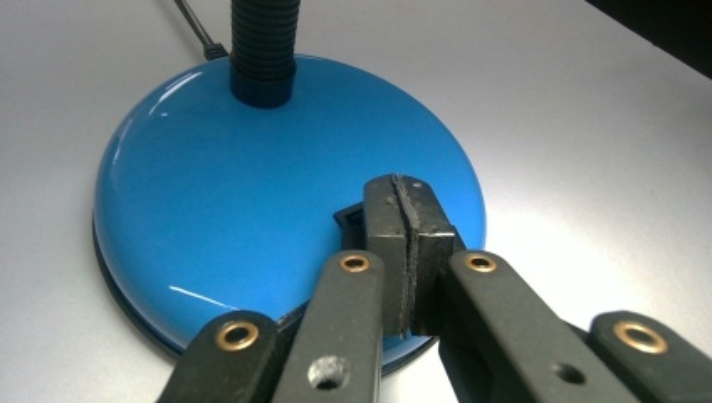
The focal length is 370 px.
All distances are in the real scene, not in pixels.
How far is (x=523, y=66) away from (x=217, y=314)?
0.872ft

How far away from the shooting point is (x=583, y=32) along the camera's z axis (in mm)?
335

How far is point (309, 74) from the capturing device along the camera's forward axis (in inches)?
6.14

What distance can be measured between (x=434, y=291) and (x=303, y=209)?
0.173ft

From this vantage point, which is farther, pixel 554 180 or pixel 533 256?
pixel 554 180

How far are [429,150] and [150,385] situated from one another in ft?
0.396

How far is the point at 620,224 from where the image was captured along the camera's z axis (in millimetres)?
189

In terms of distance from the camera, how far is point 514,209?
17.7 centimetres

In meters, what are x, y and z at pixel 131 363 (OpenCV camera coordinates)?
(-0.064, 0.046, 0.102)

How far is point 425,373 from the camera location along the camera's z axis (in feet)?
0.393

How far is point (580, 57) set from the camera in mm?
299

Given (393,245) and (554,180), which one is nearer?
(393,245)

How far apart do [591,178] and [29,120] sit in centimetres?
27.0

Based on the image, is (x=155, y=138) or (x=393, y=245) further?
(x=155, y=138)

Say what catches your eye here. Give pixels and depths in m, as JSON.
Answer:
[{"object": "small black switch", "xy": [350, 219], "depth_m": 0.115}]

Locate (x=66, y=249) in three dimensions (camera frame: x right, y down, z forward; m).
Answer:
(-0.093, 0.015, 0.116)

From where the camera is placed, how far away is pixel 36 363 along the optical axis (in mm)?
98

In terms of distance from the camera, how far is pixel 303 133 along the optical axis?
135 mm
